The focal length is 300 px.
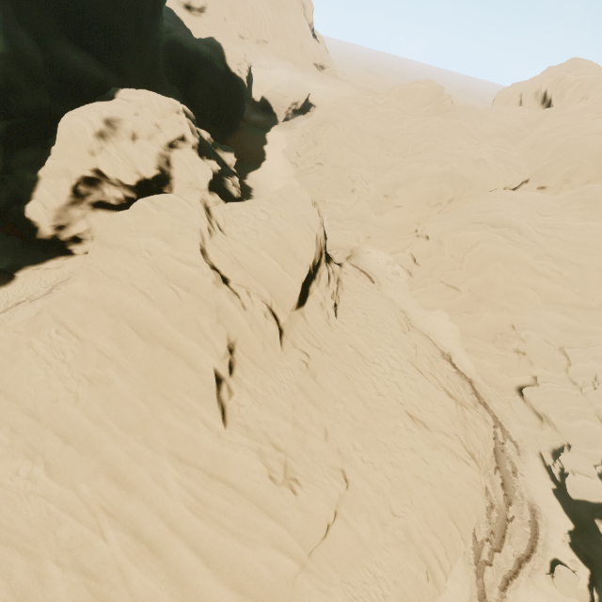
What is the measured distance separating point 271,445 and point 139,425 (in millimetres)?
5008

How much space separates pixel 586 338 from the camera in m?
23.2

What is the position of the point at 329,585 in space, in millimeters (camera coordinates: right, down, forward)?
(917, 9091, 9617)

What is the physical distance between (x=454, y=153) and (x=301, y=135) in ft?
77.3

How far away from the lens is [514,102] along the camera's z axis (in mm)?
46000

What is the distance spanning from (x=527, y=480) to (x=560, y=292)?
49.1 feet

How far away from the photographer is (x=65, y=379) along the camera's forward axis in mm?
11742

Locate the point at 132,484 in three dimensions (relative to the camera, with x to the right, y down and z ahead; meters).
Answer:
(-5.76, 6.28, 10.27)

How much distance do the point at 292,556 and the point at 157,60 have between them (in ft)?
173

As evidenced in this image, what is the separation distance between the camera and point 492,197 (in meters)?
29.7

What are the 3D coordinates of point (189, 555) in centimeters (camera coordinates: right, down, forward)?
(-343, 783, 926)

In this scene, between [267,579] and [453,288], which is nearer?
[267,579]

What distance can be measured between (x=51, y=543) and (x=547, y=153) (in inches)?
1871

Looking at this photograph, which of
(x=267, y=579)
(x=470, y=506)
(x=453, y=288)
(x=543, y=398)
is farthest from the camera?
(x=453, y=288)

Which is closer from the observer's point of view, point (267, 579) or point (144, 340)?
point (267, 579)

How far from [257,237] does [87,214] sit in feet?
64.3

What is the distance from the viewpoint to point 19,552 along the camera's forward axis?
923cm

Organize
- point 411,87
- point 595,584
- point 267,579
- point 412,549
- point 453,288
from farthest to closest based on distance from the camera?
point 411,87 > point 453,288 > point 595,584 > point 412,549 > point 267,579

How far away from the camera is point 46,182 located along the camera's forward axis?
24.4 metres

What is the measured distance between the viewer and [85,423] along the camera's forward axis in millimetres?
10922

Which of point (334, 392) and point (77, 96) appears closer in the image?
point (334, 392)

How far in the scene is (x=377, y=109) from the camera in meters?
41.2

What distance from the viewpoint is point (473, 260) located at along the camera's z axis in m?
27.4
